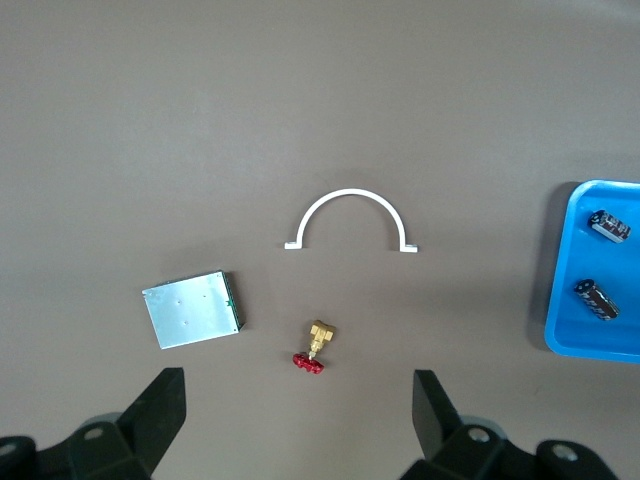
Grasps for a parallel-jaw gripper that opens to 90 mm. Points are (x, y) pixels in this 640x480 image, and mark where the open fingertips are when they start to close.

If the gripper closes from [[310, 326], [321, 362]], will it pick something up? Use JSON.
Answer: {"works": false, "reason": "too_narrow"}

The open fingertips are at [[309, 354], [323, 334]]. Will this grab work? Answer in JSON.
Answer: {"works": false, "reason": "too_narrow"}

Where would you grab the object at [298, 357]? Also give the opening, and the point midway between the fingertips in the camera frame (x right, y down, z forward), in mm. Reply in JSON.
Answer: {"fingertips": [[304, 340], [327, 348]], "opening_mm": 40, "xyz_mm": [-11, 160, 620]}

